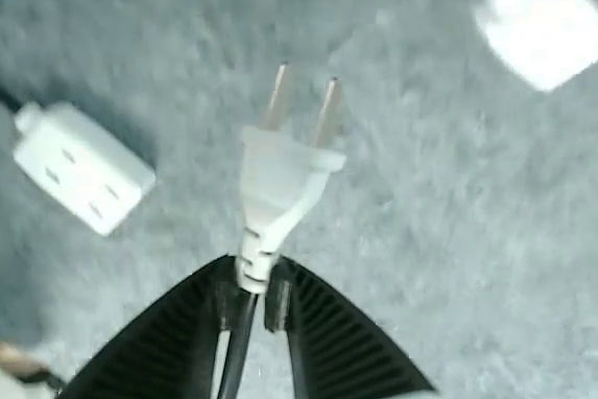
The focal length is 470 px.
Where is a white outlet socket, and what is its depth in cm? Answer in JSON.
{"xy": [84, 165], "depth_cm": 19.9}
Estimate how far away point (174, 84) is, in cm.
19.1
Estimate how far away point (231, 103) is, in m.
0.194
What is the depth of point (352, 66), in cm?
18.8
